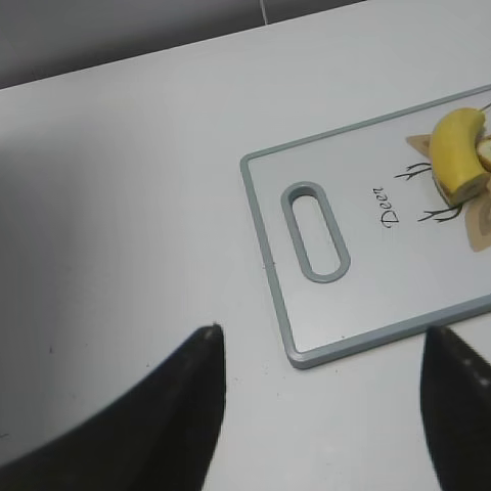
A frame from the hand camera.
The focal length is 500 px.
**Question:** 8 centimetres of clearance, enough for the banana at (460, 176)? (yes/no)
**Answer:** Yes

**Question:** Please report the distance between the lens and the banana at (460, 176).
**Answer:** 38.6 centimetres

